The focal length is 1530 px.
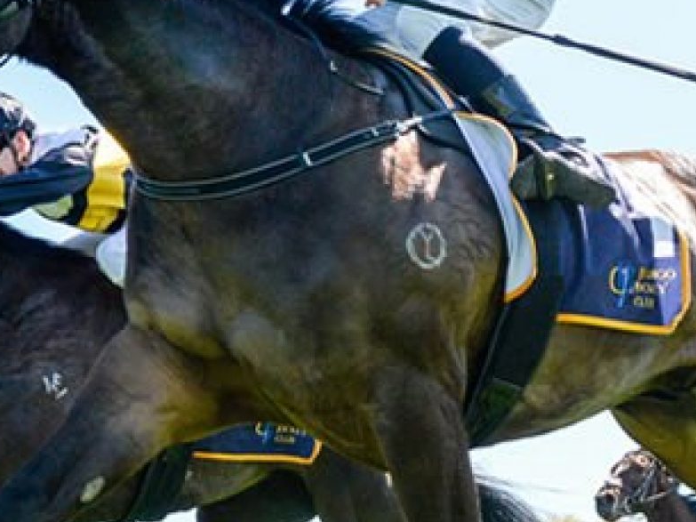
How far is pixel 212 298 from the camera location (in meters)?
4.69

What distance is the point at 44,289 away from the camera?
7.42 metres

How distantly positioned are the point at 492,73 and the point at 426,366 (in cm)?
130

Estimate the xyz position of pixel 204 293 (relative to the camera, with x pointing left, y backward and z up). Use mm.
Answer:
(438, -4719, -100)

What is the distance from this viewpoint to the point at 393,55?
5284 mm

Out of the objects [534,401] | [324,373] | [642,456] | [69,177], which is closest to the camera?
[324,373]

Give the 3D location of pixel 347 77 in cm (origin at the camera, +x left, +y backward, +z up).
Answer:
(0, -506, 60)

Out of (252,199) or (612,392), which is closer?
(252,199)

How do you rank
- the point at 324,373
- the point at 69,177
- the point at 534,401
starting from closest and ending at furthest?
1. the point at 324,373
2. the point at 534,401
3. the point at 69,177

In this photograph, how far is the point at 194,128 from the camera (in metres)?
4.80

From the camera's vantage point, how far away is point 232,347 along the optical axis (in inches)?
183

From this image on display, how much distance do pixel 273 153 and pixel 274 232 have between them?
0.29 metres

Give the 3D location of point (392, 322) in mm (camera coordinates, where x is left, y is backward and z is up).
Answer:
(-132, -4543, -181)

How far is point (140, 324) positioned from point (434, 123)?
1166 millimetres

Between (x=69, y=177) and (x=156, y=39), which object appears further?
(x=69, y=177)

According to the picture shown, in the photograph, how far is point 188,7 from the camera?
16.1 ft

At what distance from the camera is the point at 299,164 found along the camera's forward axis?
4.70 m

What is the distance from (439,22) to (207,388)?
1.57 meters

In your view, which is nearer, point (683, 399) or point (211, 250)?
point (211, 250)

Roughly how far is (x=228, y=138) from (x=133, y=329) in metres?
0.69

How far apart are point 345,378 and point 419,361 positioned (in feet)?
0.75

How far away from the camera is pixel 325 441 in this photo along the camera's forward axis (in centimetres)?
493

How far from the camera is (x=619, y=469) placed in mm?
14306
